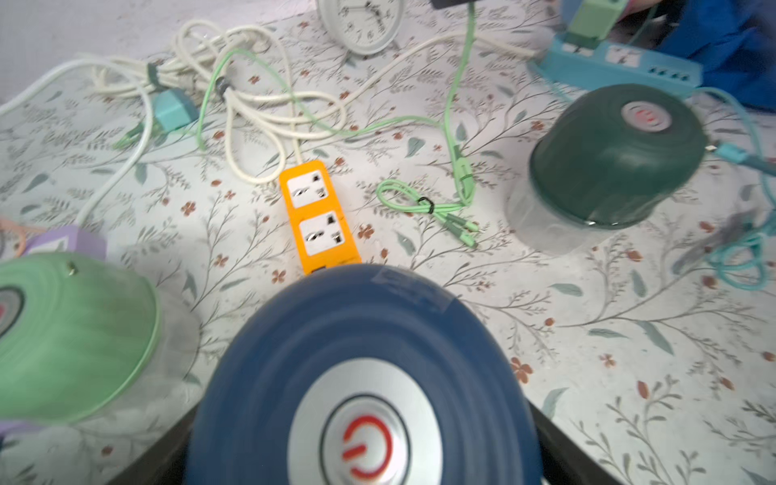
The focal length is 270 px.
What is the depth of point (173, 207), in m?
0.295
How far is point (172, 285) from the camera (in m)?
0.255
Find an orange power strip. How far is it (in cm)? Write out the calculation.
Location: (324, 239)
Endpoints: (291, 226), (342, 210)
Size in the image = sqrt((342 - 291)**2 + (226 - 210)**2) = 53 px
Actual size ~ 4.7 cm
Distance = focal length * actual size / size in the image = 270 * 4.7 / 53 = 23.9 cm
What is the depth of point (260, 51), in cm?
41.9
